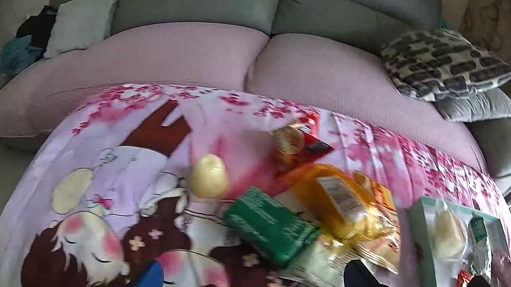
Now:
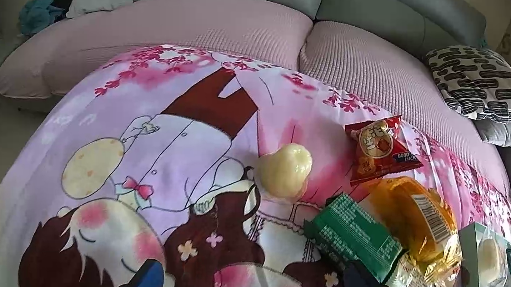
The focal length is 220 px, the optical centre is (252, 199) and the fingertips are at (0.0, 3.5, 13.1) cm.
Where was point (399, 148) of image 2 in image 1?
[311, 140]
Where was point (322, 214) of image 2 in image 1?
[232, 205]
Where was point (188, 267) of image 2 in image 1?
[137, 256]
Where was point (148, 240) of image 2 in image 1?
[110, 237]
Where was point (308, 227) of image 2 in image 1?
[226, 218]
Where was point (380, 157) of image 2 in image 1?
[295, 151]
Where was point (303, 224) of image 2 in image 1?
[223, 217]
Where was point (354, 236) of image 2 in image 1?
[259, 220]
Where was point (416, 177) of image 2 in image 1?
[348, 164]
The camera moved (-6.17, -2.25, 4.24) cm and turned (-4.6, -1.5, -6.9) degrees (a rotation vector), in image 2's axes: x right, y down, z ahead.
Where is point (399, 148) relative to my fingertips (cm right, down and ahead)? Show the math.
Same point in image 1: (311, 140)
Lens distortion: too large to triangulate
Depth ≈ 16.4 cm
Right of the camera ≈ 13.4 cm
Down from the camera ≈ -4.7 cm
From the fingertips = (right, down, depth) - fingertips = (13.4, -4.7, 16.4) - (0.0, 3.5, 13.1) = (13.4, -8.2, 3.3) cm
Would the fingertips close on that exact spot? no
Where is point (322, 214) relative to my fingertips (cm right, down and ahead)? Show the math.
Same point in image 1: (232, 205)
Lens distortion: small
With the camera's turn undone = (232, 205) rotated by (4.6, 1.5, 6.9) degrees = (238, 185)
Disparity in x = 238 - 322 = -84 px
Pixels from centre = 238 - 252 = -14 px
Depth = (focal length * move right - pixels from centre * move ahead) / disparity = (220 * (-6.17) - (-14) * 4.24) / (-84) = (-1357.4 - (-59.36)) / (-84) = -1298.04 / (-84) = 15.5 cm
Right of the camera ≈ 5.1 cm
Down from the camera ≈ 1.0 cm
From the fingertips = (right, down, depth) - fingertips = (5.1, 1.0, 15.5) - (0.0, 3.5, 13.1) = (5.1, -2.5, 2.4) cm
Would the fingertips close on that exact spot? no
